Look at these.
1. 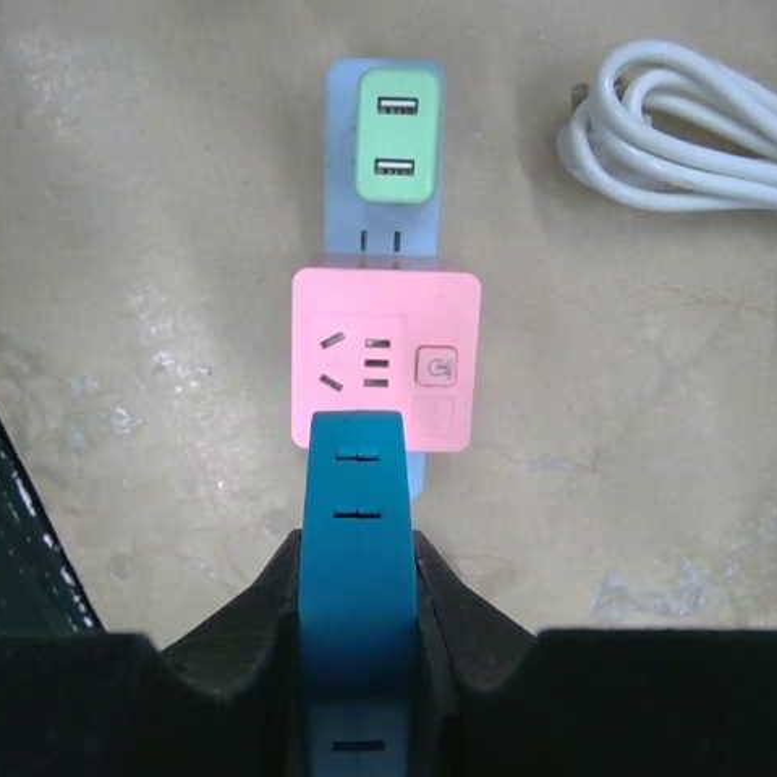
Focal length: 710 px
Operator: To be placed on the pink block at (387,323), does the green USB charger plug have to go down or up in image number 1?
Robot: down
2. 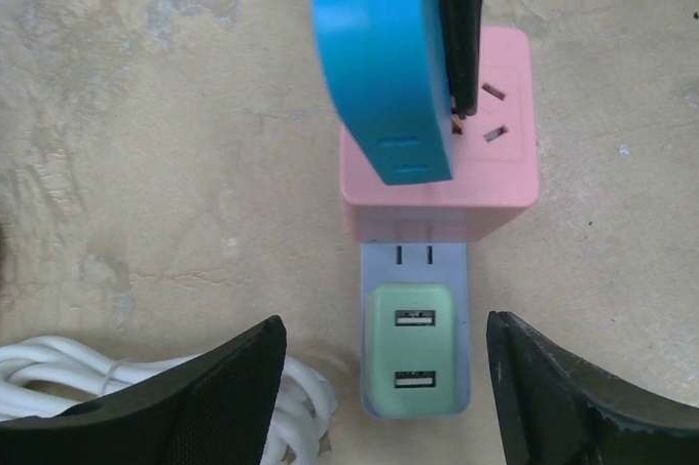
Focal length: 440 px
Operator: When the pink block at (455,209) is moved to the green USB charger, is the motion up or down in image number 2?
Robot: down
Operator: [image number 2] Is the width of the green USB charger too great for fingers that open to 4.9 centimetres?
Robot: No
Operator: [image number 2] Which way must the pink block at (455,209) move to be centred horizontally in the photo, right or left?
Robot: left
